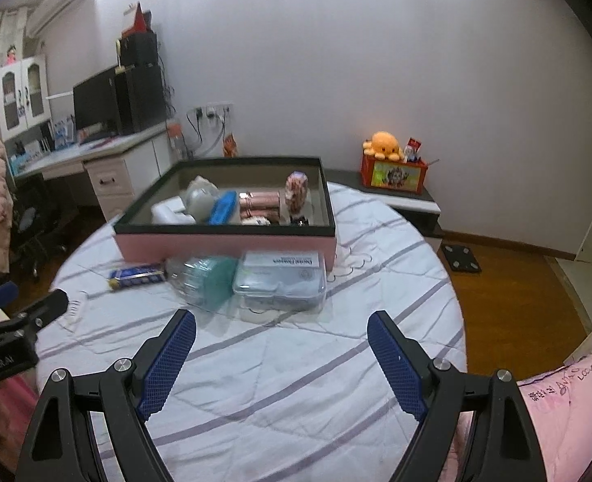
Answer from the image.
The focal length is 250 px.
Tell me how far into the scene point [485, 192] sits, measured from the camera.
A. 131.9 cm B. 224.5 cm
A
Tell me how far into the scene point [359, 152] sits, measured from the camera.
A. 755.0 cm B. 236.8 cm C. 132.6 cm D. 422.9 cm
C
Tell me how far into the scene point [470, 400] sits, measured from the camera.
A. 3.2 cm B. 5.5 cm
B
